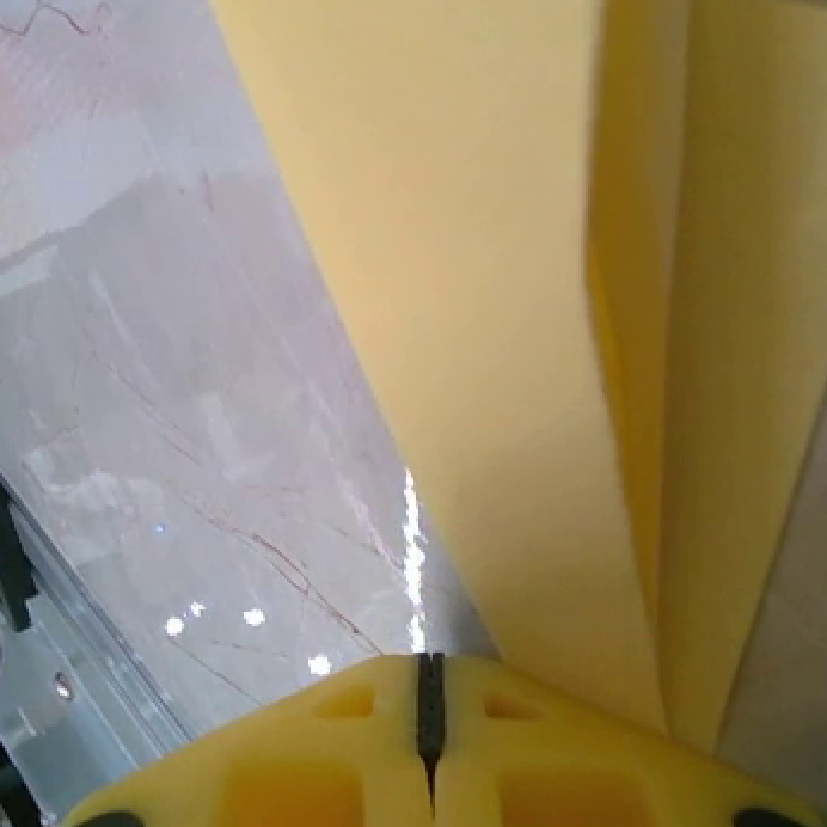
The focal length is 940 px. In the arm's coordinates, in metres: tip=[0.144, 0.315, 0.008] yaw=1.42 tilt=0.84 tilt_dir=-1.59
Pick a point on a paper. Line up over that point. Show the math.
Paper: at (457, 137)
Spot straight below the gripper: (470, 682)
Gap right in the picture ≈ 0.000 m
Gap up in the picture ≈ 0.059 m
Picture right, in the arm's axes = (cos(yaw), sin(yaw)) = (cos(1.42), sin(1.42)) = (0.150, 0.989)
Picture up, in the arm's axes = (-sin(yaw), cos(yaw)) = (-0.989, 0.150)
Move = gap right × picture right + gap up × picture up = 0.000 × (0.150, 0.989) + 0.059 × (-0.989, 0.150) = (-0.058, 0.009) m
Goal = tip + move = (0.144, 0.315) + (-0.058, 0.009) = (0.086, 0.324) m
Distance to move = √((-0.058)² + 0.009²) = 0.059 m
Lined up already (within 0.02 m)? 0.059 ≥ 0.02, so no
